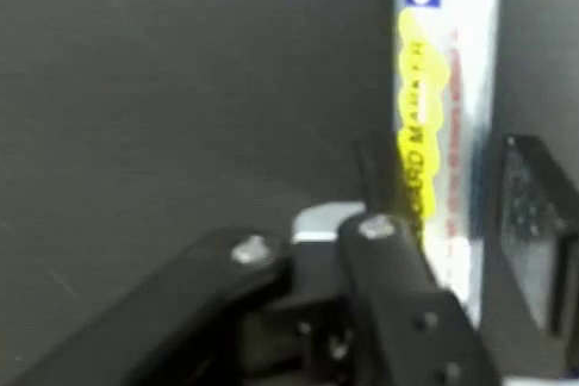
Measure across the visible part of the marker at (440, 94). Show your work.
True span ≈ 1.8 cm
Opposite edges: (393, 93), (493, 96)
Apparent span = √((493 - 393)² + (96 - 93)²) = 100 px
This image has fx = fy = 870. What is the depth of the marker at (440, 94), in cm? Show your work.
Distance = focal length × true span / apparent span = 870 × 1.8 / 100 = 15.7 cm
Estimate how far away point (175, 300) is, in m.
0.11
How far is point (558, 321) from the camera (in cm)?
13.8
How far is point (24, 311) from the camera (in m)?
0.20
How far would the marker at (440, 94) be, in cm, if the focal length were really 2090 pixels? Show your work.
Distance = focal length × true span / apparent span = 2090 × 1.8 / 100 = 37.6 cm
